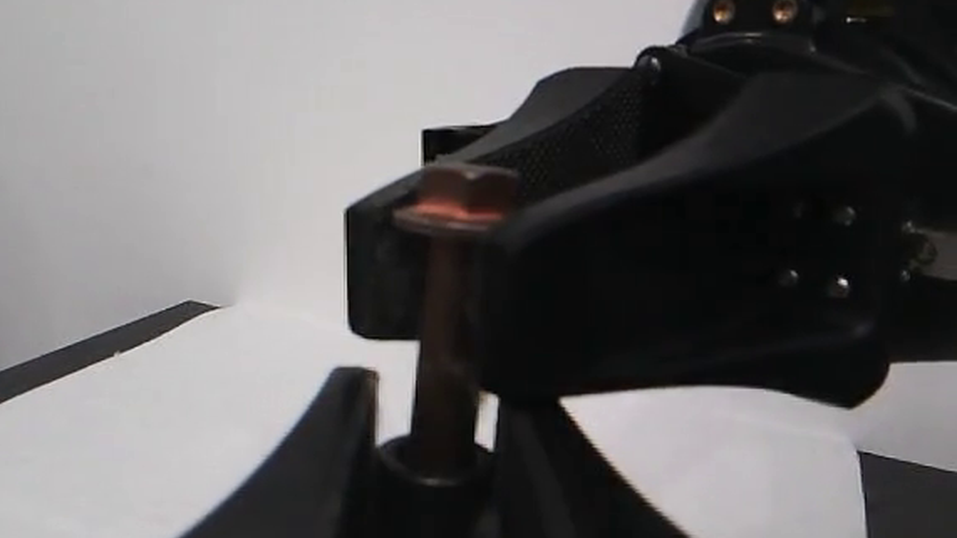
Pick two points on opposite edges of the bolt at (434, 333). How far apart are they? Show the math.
Physical size ~ 4.1 cm
Edges: (413, 469), (461, 164)
Size in the image = sqrt((461 - 413)**2 + (469 - 164)**2) = 309 px
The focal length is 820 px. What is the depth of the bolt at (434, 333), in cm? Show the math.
Depth = focal length * physical size / size in the image = 820 * 4.1 / 309 = 10.9 cm
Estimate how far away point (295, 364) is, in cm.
74.4
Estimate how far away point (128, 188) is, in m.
0.915
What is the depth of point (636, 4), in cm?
67.4
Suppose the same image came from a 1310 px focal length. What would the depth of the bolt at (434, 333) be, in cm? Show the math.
Depth = focal length * physical size / size in the image = 1310 * 4.1 / 309 = 17.4 cm
